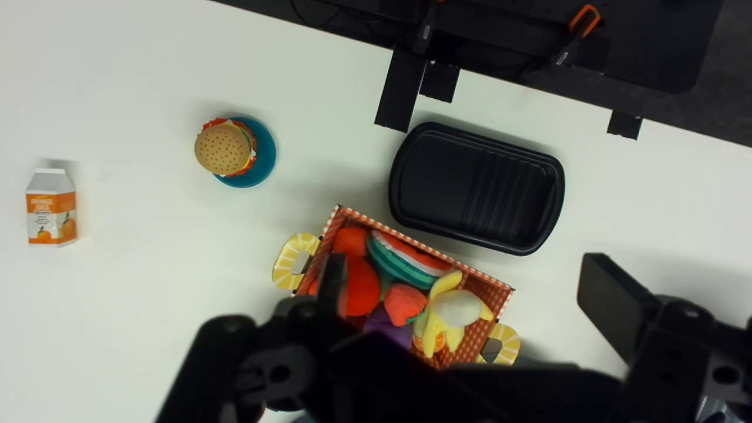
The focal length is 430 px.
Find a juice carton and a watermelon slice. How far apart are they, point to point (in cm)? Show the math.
Juice carton: pixel (52, 207), depth: about 57.2 cm
Watermelon slice: pixel (406, 259), depth: about 56.1 cm
Gap across the image: about 47.4 cm
Depth gap = 57.2 - 56.1 = 1.1 cm
Distance = sqrt(gap across the image^2 + depth gap^2) = sqrt(47.4^2 + 1.1^2) = 47.4 cm
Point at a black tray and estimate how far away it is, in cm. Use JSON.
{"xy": [437, 182], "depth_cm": 64.4}
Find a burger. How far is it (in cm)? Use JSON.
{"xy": [224, 148], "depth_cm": 55.4}
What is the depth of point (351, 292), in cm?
53.5
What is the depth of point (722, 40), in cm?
139.3
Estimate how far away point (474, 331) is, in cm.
61.1
